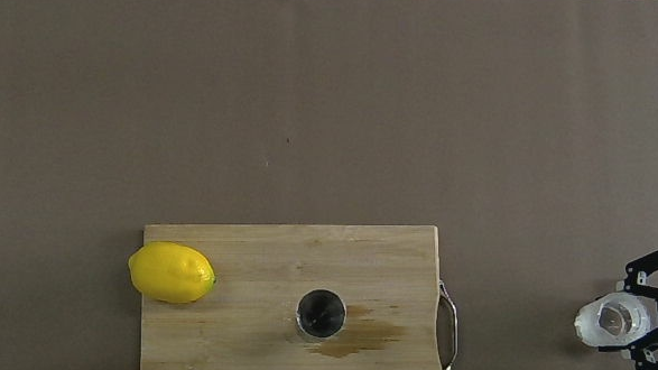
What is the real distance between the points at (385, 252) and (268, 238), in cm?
13.3
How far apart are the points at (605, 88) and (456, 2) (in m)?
0.206
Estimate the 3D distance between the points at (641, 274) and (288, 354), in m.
0.396
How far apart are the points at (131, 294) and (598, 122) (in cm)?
58.4
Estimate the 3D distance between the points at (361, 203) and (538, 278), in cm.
22.2
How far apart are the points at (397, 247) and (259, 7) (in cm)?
33.8
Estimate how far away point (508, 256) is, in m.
0.890
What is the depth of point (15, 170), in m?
0.896
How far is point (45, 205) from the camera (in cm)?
88.8
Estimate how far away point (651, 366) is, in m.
0.804
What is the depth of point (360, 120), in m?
0.908
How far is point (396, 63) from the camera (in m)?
0.924
